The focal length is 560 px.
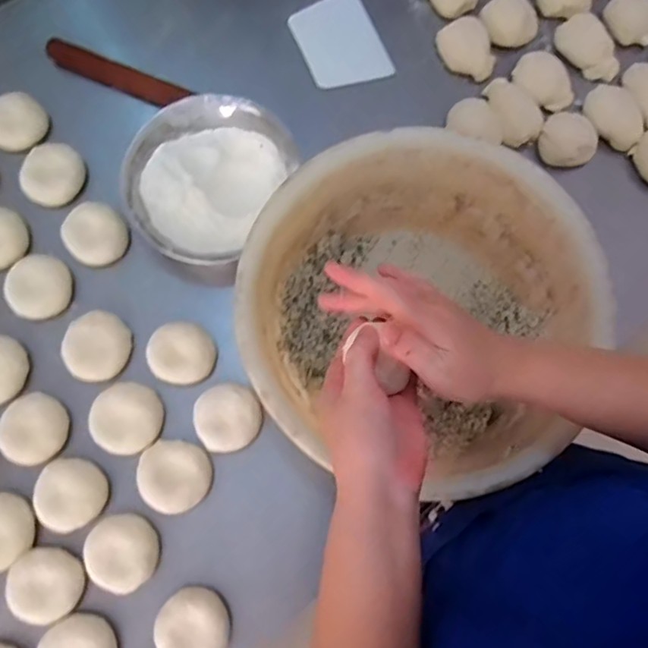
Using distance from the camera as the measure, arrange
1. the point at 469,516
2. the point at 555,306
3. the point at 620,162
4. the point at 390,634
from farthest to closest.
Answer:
the point at 620,162, the point at 555,306, the point at 469,516, the point at 390,634

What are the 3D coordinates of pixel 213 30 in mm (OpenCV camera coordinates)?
(-153, -407, 778)

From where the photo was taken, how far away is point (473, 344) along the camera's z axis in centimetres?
39.9

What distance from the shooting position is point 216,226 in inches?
23.83

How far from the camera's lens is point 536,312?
0.583 meters

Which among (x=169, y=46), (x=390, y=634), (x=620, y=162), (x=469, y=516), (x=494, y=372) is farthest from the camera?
(x=169, y=46)

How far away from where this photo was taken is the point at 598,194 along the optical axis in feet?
2.224

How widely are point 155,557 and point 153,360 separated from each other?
0.194m

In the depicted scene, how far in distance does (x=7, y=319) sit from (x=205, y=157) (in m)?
0.279

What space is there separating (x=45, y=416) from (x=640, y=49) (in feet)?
2.664

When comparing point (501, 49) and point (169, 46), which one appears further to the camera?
point (169, 46)

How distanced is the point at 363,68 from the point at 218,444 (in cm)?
47.9

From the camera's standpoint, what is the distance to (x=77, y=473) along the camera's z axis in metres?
0.552

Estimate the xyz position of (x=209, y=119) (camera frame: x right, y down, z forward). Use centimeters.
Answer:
(-12.8, -22.9, 62.6)

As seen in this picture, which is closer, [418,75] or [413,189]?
[413,189]

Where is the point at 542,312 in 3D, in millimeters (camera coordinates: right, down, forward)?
(225, -12, 577)

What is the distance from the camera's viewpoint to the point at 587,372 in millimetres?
387

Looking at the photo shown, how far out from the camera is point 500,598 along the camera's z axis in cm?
29.6

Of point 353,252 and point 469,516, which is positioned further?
point 353,252

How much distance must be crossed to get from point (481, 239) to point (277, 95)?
375mm

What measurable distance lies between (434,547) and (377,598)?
115 millimetres

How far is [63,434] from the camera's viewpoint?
1.867 ft

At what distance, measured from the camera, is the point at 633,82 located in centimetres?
66.4
